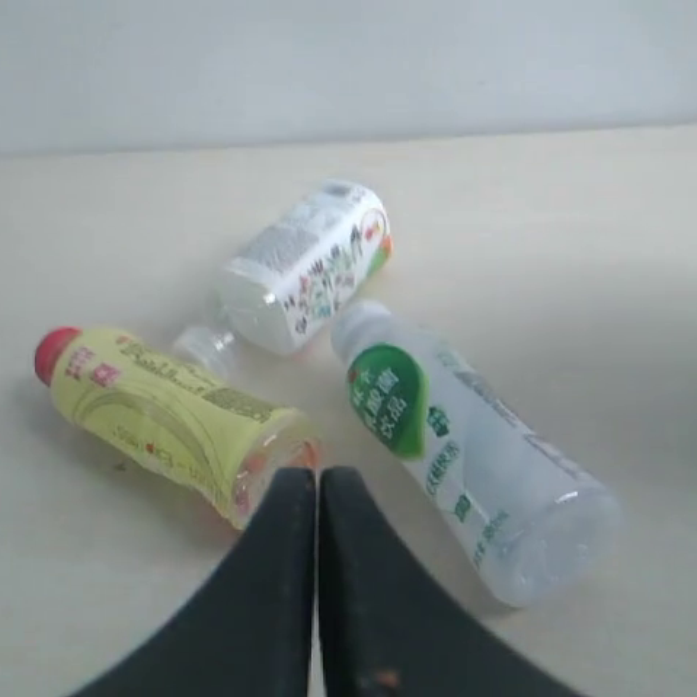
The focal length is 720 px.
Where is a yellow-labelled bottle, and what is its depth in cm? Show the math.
Location: (188, 428)
Edge pixels: (140, 464), (201, 368)
Apparent size = sqrt((201 - 140)^2 + (464 - 368)^2) = 114 px
Physical size: about 5.9 cm
Distance from the camera = focal length * physical size / apparent size = 720 * 5.9 / 114 = 37.3 cm
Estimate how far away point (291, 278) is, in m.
0.437
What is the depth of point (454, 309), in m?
0.474
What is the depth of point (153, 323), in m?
0.531
